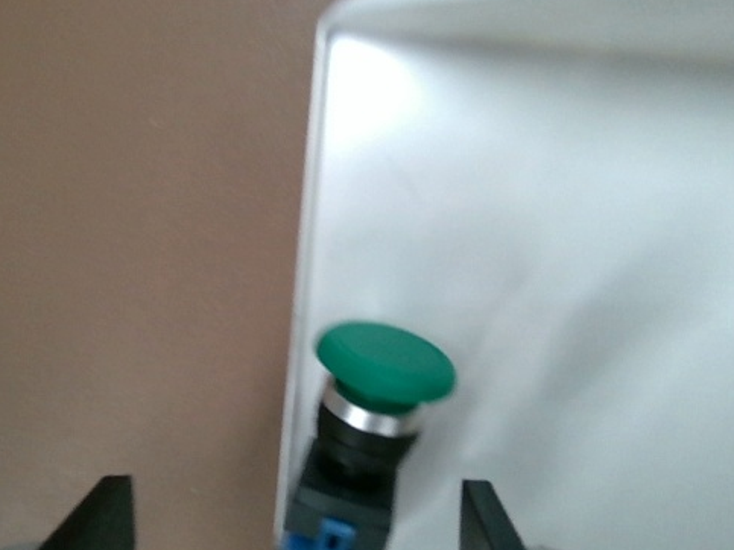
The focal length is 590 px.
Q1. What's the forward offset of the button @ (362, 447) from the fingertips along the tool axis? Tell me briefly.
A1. Looks like 9 mm.

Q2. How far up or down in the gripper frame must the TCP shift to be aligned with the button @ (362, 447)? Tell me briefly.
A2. Nudge it 11 mm up.

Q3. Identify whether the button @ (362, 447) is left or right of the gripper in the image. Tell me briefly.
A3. I'm going with right.

